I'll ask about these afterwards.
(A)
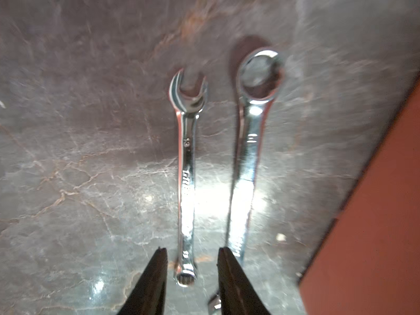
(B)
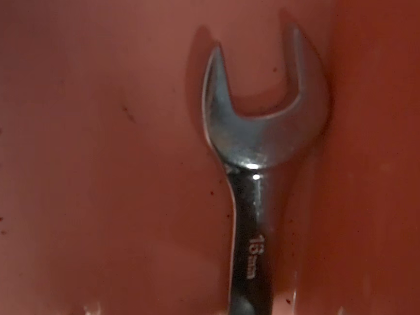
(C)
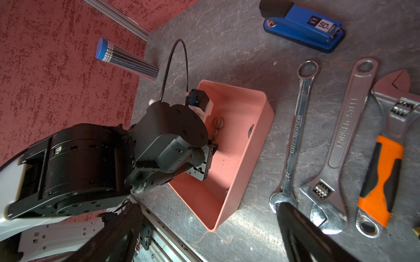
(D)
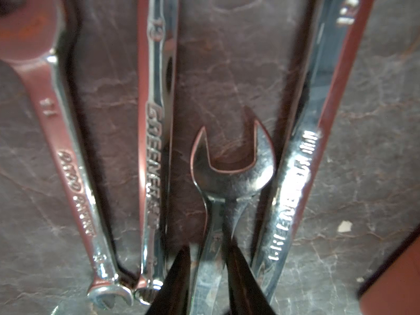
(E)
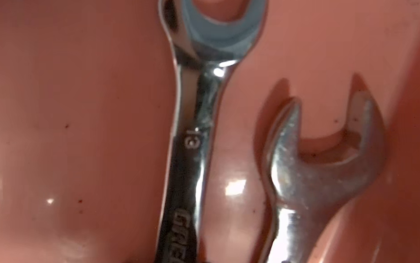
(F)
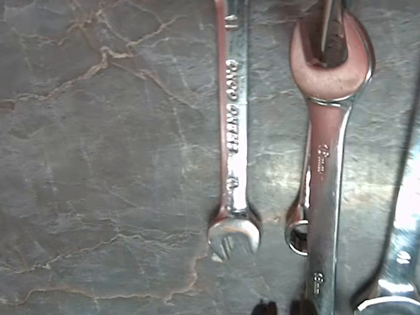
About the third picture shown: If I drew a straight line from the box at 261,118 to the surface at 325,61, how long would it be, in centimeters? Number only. 15.0
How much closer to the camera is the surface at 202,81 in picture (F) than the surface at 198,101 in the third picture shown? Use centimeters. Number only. 9.0
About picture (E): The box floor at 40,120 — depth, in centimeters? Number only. 7.4
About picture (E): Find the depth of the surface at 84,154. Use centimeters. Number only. 7.9
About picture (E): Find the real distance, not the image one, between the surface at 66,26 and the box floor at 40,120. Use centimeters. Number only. 2.4
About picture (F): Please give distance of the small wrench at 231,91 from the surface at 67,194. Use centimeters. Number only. 10.3
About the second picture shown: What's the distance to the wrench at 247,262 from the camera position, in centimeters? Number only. 9.2
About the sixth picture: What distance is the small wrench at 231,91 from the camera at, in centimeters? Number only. 17.1
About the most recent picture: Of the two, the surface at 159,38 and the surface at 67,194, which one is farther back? surface at 67,194
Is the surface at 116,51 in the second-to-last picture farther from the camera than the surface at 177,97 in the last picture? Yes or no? No
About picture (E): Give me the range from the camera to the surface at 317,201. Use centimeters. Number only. 9.3
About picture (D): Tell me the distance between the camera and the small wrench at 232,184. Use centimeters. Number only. 7.2
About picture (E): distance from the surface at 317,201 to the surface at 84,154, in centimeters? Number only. 6.7
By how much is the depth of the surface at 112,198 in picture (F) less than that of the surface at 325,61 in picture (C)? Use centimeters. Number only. 3.8
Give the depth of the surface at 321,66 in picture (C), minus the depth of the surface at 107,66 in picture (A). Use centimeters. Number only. 14.8
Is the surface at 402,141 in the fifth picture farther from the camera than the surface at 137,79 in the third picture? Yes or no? No
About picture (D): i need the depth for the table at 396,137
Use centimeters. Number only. 7.0
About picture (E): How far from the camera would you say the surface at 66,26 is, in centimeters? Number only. 6.7
